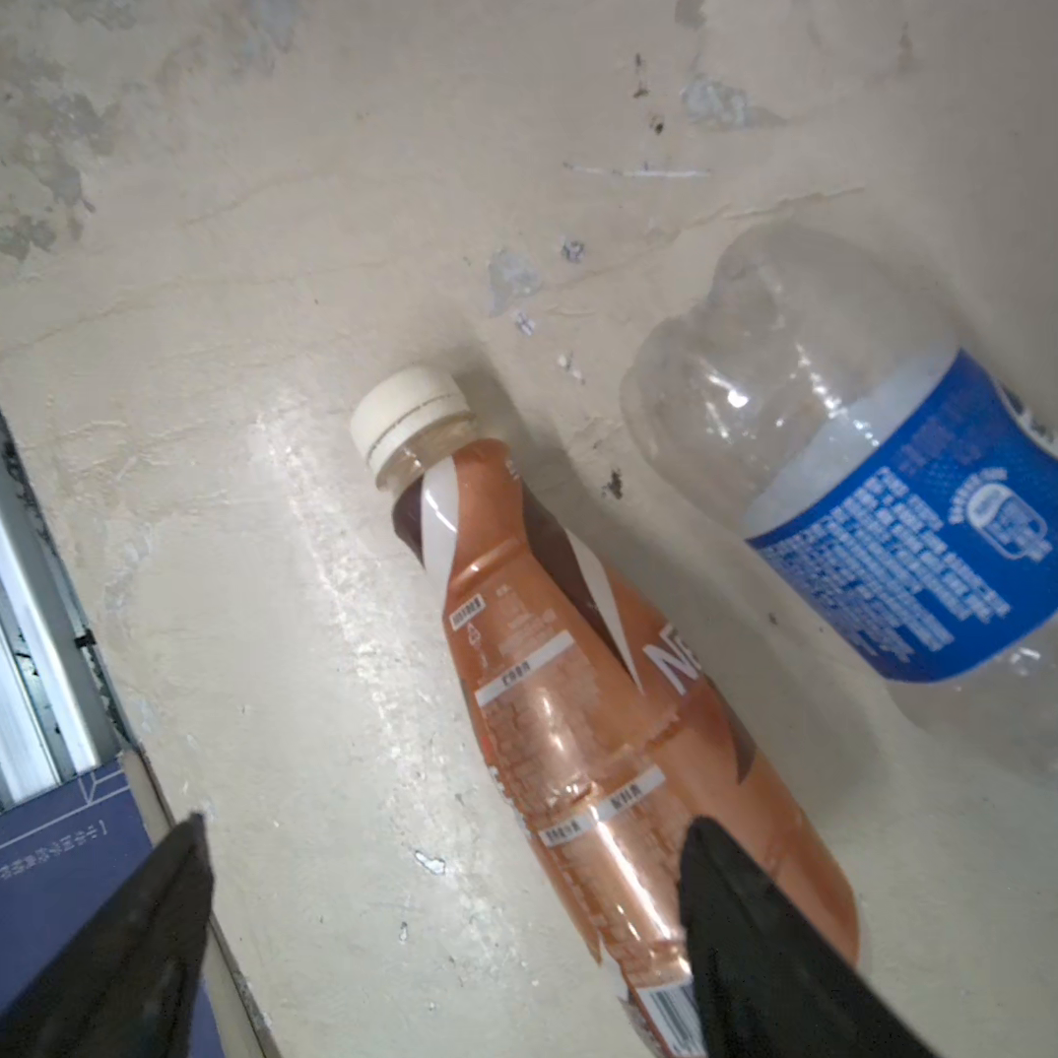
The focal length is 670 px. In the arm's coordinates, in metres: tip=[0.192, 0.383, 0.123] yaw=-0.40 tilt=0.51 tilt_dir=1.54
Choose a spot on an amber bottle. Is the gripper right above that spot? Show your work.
Amber bottle: at (585, 715)
Where the gripper would land: (488, 737)
Gap right in the image: about 0.022 m
Gap up in the image: about 0.007 m
Image right, in the arm's axes = (cos(yaw), sin(yaw)) = (cos(-0.40), sin(-0.40)) = (0.921, -0.389)
Image up, in the arm's axes = (-sin(yaw), cos(yaw)) = (0.389, 0.921)
Move = gap right * image right + gap up * image up = 0.022 * (0.921, -0.389) + 0.007 * (0.389, 0.921) = (0.023, -0.002) m
Target = tip + move = (0.192, 0.383) + (0.023, -0.002) = (0.215, 0.381) m
Length of the move = sqrt(0.023^2 + (-0.002)^2) = 0.023 m
Lined up (within 0.02 m)? 0.023 >= 0.02, so no
